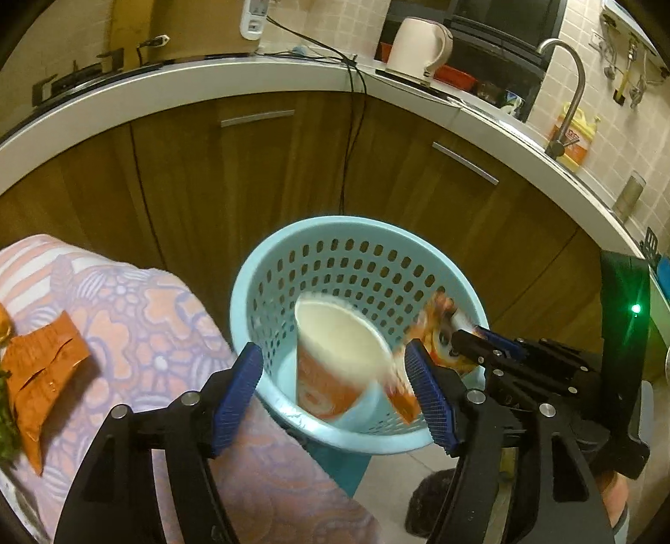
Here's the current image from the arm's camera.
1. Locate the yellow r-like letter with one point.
I don't see any yellow r-like letter in this image.
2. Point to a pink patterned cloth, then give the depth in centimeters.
(x=142, y=329), 12.8 cm
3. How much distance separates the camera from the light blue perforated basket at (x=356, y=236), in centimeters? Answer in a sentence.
From the lens, the light blue perforated basket at (x=356, y=236) is about 34.0 cm away.
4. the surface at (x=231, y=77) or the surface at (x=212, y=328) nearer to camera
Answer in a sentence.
Comparing the surface at (x=231, y=77) and the surface at (x=212, y=328), the smaller distance from the camera belongs to the surface at (x=212, y=328).
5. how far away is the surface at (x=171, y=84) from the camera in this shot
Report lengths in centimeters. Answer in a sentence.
The surface at (x=171, y=84) appears at a camera distance of 20.6 cm.
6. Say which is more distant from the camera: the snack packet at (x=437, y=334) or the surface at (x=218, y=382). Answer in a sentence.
Of the snack packet at (x=437, y=334) and the surface at (x=218, y=382), the one with the larger depth is the snack packet at (x=437, y=334).
